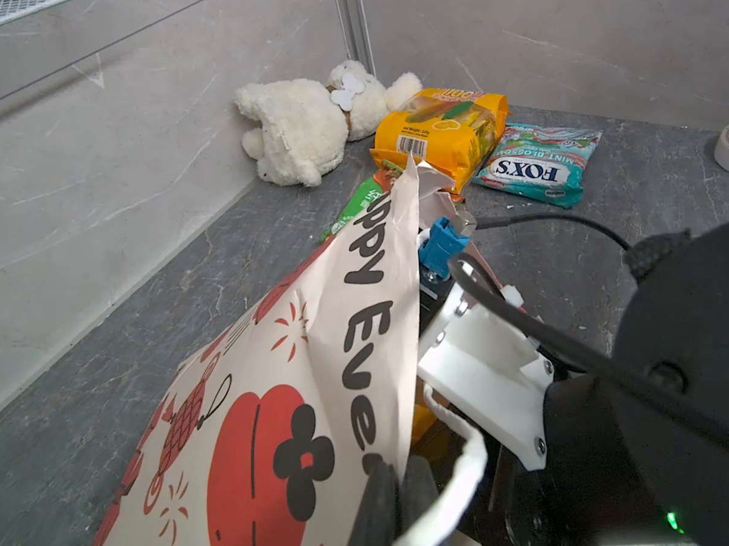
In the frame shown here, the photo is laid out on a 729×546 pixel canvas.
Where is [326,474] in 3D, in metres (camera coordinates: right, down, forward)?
(-0.009, 0.048, 0.108)

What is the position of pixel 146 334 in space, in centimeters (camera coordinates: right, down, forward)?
(-24.4, 6.4, 49.3)

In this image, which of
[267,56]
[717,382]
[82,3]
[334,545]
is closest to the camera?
[717,382]

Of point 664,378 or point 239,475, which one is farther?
point 239,475

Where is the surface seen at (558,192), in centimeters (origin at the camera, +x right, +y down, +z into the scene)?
(23.3, -9.1, 46.6)

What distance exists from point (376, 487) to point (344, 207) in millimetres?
499

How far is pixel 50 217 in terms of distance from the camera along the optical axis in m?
0.48

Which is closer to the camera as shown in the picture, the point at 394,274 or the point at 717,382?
the point at 717,382

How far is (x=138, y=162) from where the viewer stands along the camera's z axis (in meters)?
0.54

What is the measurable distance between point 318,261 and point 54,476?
40.2 centimetres

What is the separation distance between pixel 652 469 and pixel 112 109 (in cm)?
59.1

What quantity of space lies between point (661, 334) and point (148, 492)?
197 mm

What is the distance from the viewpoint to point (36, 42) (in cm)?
43.1

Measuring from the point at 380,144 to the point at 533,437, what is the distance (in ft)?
1.54

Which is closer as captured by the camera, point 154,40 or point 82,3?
point 82,3

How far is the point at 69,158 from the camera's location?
48.3 centimetres

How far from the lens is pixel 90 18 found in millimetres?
460

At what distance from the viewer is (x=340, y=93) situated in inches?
23.69

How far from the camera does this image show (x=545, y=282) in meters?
0.41

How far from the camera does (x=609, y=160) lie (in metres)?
0.51

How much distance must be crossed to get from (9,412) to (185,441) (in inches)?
16.46

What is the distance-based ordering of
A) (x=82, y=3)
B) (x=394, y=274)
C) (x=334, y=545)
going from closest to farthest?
(x=334, y=545) → (x=394, y=274) → (x=82, y=3)

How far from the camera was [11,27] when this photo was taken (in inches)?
16.35
